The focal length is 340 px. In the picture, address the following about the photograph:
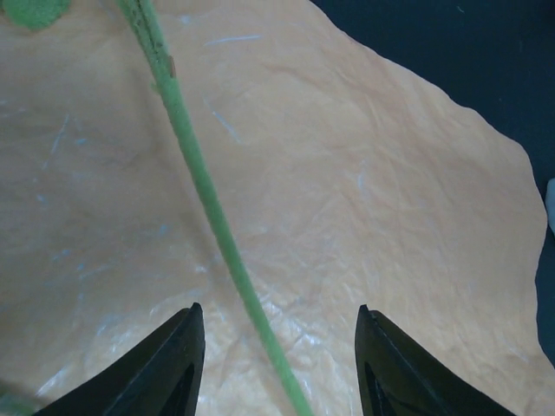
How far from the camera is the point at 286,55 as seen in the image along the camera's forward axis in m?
0.19

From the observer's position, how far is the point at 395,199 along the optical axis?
0.22m

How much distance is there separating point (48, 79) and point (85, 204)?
5.0 centimetres

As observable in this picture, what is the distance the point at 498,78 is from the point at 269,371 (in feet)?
1.15

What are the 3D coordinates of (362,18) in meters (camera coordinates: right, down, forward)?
(0.059, -0.135, 0.237)

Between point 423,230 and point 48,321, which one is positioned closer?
point 48,321

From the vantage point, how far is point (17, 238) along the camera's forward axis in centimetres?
11.6

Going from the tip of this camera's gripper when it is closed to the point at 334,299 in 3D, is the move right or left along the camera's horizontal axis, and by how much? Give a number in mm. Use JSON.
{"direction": "right", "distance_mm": 28}

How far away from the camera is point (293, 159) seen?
0.18 m

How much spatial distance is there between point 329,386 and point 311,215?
0.09 meters

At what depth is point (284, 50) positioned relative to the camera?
18.9 centimetres

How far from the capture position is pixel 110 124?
0.453ft

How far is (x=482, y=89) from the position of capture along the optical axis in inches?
12.30

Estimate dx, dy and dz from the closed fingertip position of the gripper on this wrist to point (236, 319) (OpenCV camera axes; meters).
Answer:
(-0.020, 0.016, 0.056)

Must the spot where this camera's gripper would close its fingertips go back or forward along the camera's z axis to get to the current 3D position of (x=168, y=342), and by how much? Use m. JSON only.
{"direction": "back", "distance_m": 0.025}

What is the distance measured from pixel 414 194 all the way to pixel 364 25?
0.12 m

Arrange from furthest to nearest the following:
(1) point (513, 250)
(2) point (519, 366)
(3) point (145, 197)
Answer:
(1) point (513, 250)
(2) point (519, 366)
(3) point (145, 197)

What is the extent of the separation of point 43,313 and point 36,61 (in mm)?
94

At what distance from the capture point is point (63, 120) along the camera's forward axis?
0.426ft

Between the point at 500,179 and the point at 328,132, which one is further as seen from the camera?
the point at 500,179

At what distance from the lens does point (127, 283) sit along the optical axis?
131mm

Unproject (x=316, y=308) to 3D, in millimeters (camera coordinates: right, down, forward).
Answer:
(19, 50, 173)

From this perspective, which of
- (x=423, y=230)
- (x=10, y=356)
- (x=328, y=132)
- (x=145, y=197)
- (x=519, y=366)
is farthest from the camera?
(x=519, y=366)

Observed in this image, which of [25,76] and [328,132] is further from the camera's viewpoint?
[328,132]

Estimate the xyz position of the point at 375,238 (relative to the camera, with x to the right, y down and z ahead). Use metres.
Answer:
(0.057, 0.017, 0.202)

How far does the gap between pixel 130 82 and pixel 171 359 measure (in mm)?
121

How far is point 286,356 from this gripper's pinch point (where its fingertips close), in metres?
0.07
